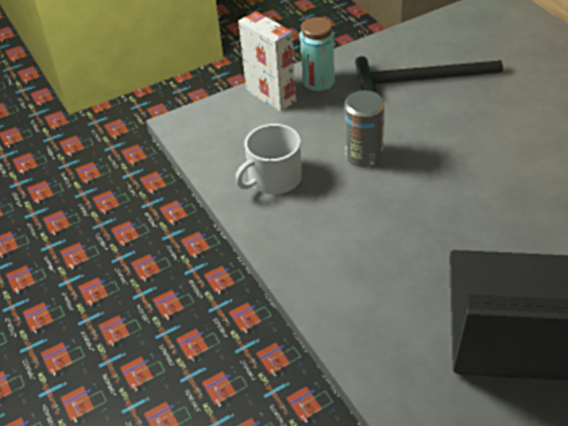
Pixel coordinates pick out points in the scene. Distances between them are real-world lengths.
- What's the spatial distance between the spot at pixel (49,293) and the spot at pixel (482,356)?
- ~154 cm
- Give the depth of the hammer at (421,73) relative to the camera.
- ~154 cm
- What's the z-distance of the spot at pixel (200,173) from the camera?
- ~141 cm
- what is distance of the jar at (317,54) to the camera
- ~148 cm
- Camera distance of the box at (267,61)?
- ~145 cm
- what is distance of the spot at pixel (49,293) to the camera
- ~231 cm
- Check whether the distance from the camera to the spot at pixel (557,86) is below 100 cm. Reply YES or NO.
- NO
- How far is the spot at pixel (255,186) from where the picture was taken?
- ~138 cm
